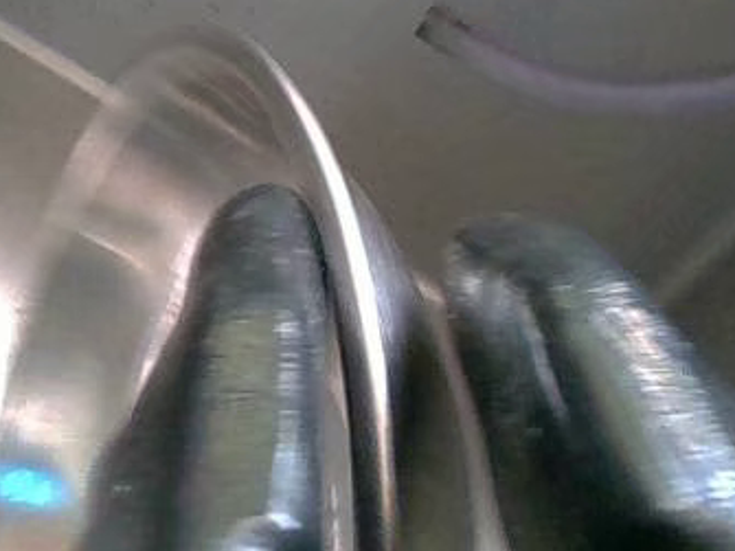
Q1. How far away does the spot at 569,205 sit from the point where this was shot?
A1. The depth is 0.35 metres.

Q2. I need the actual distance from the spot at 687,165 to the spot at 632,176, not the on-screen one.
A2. About 0.02 metres, straight-line.

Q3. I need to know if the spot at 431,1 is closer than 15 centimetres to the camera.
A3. No.

